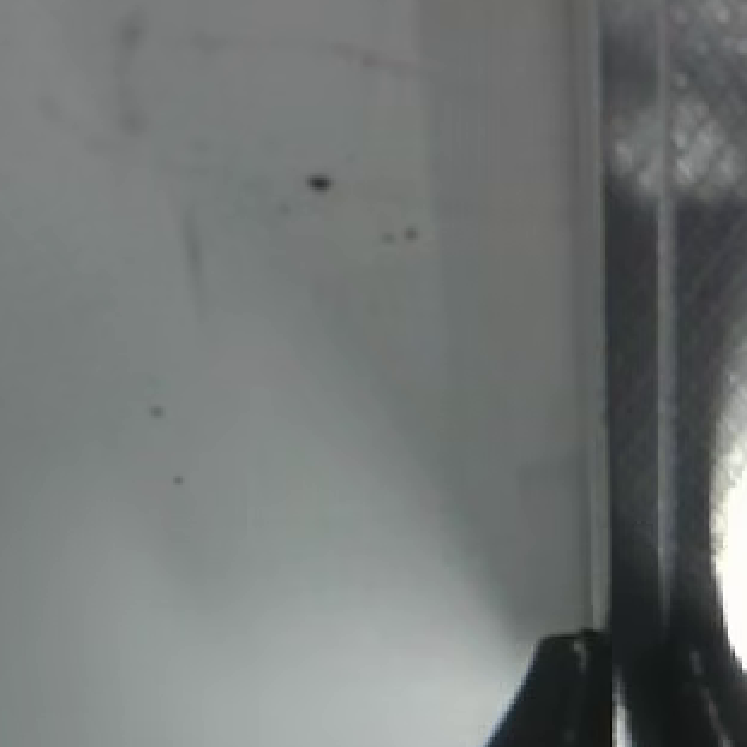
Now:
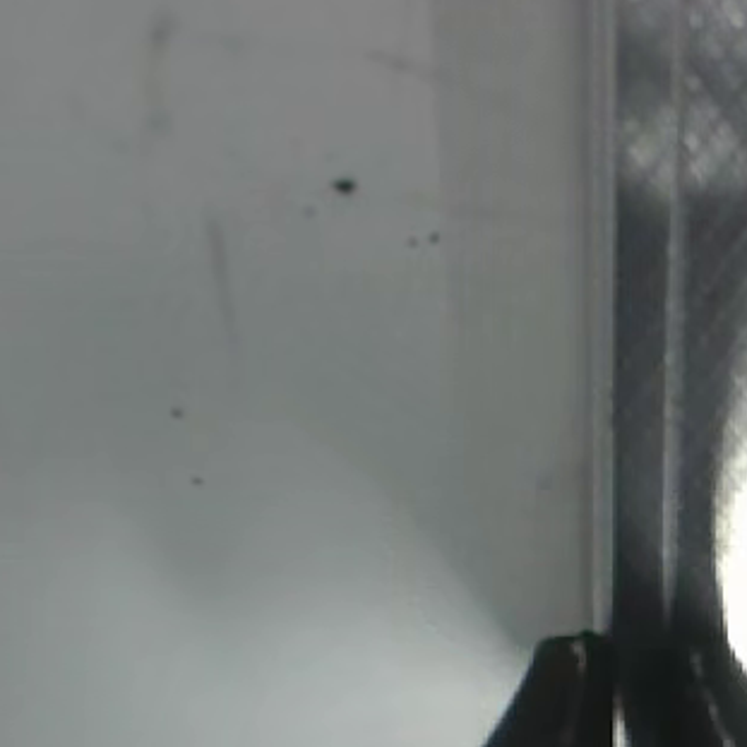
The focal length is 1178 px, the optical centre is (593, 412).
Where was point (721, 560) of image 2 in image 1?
[719, 557]
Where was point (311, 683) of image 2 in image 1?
[313, 680]
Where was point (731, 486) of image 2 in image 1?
[727, 482]
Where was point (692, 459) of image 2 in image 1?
[690, 456]
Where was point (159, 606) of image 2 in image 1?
[161, 604]
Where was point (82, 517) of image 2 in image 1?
[84, 516]
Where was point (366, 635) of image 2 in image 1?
[367, 632]
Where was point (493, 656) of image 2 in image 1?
[494, 653]
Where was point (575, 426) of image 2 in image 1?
[572, 423]
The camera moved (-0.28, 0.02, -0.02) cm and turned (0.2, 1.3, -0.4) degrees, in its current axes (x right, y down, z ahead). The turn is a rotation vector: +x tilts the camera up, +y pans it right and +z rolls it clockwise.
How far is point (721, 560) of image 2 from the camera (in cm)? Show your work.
Match in image 1: (719, 557)
Lens distortion: small
Corrected for the turn = (719, 557) rotated by (-0.2, -1.3, 0.4) degrees = (691, 562)
Parallax in x = 691 − 721 = -30 px
Pixels from centre = 691 − 593 = 98 px
Depth = (focal length × move right − pixels from centre × move ahead) ÷ parallax = (1178 × (-0.28) − 98 × (-0.02)) ÷ (-30) = (-329.84 − (-1.96)) ÷ (-30) = -327.88 ÷ (-30) = 10.9 cm
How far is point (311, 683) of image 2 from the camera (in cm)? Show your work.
Match in image 1: (313, 680)
Lens distortion: small
Corrected for the turn = (313, 680) rotated by (-0.2, -1.3, 0.4) degrees = (282, 684)
Parallax in x = 282 − 311 = -29 px
Pixels from centre = 282 − 593 = -311 px
Depth = (focal length × move right − pixels from centre × move ahead) ÷ parallax = (1178 × (-0.28) − (-311) × (-0.02)) ÷ (-29) = (-329.84 − 6.22) ÷ (-29) = -336.06 ÷ (-29) = 11.6 cm
